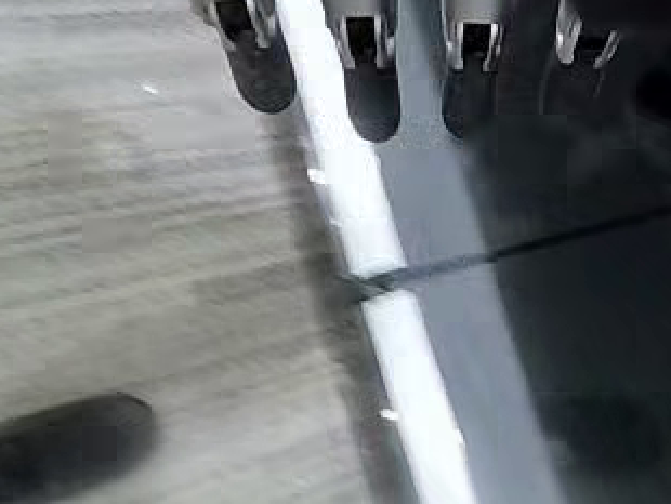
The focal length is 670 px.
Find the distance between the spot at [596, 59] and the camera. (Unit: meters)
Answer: 0.146 m
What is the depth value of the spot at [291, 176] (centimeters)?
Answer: 56.9 cm
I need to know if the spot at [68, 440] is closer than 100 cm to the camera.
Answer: yes
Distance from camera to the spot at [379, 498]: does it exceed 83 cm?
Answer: no
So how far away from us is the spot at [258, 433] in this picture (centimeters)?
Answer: 52.9 cm
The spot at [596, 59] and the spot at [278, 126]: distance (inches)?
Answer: 17.5 in
